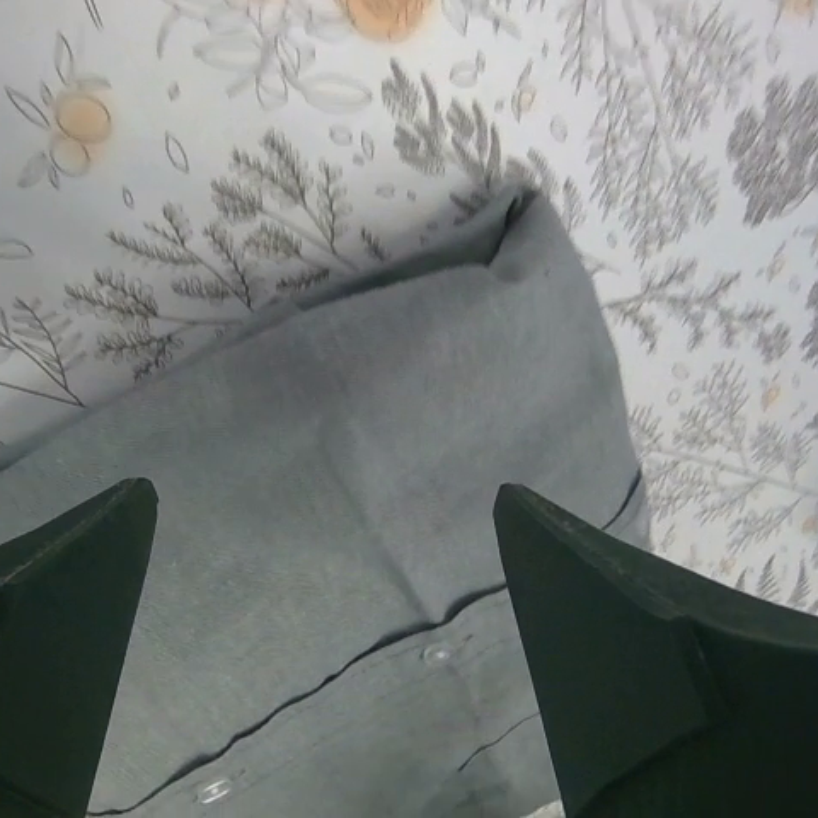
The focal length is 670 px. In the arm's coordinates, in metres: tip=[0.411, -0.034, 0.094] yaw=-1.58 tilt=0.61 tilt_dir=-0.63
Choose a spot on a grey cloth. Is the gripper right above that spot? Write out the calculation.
Grey cloth: at (326, 668)
Spot straight below the gripper: (259, 414)
Gap right in the image ≈ 0.019 m
Gap up in the image ≈ -0.098 m
Image right, in the arm's axes = (cos(yaw), sin(yaw)) = (cos(-1.58), sin(-1.58)) = (-0.009, -1.000)
Image up, in the arm's axes = (-sin(yaw), cos(yaw)) = (1.000, -0.009)
Move = gap right * image right + gap up * image up = 0.019 * (-0.009, -1.000) + (-0.098) * (1.000, -0.009) = (-0.098, -0.018) m
New position = tip + move = (0.411, -0.034) + (-0.098, -0.018) = (0.313, -0.052) m
Length of the move = sqrt((-0.098)^2 + (-0.018)^2) = 0.100 m
Lined up (within 0.02 m)? 0.100 >= 0.02, so no
